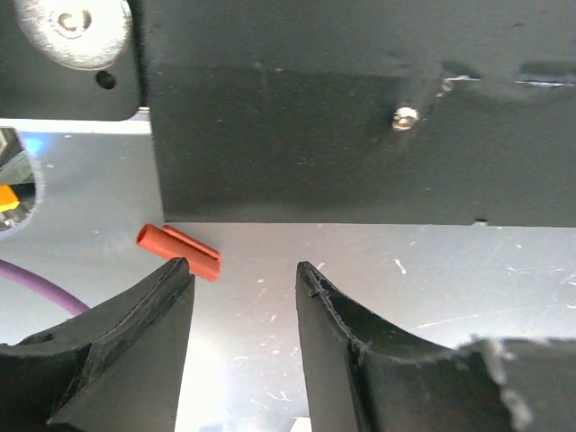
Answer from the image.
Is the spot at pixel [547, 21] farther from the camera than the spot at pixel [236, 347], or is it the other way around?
the spot at pixel [236, 347]
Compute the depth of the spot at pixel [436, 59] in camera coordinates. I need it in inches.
~5.0 inches
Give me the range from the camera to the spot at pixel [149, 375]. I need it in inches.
~3.7 inches
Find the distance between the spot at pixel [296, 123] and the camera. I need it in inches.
~5.4 inches
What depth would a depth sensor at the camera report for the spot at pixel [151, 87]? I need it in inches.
~4.8 inches
